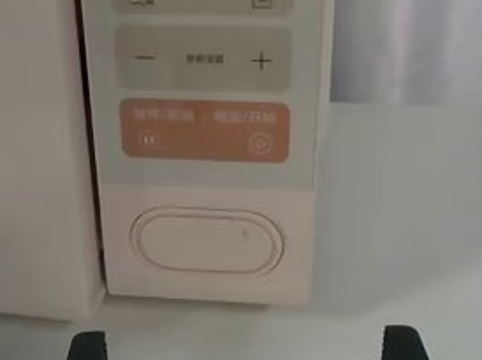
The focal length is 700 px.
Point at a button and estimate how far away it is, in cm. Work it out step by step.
Location: (208, 241)
Edge pixels: (130, 237), (282, 244)
Size in the image = √((282 − 130)² + (244 − 237)²) = 152 px
Real size ≈ 5.7 cm
Distance from the camera = focal length × real size / size in the image = 700 × 5.7 / 152 = 26.2 cm
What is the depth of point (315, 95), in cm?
23.1
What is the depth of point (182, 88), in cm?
23.5
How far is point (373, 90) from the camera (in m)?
0.56
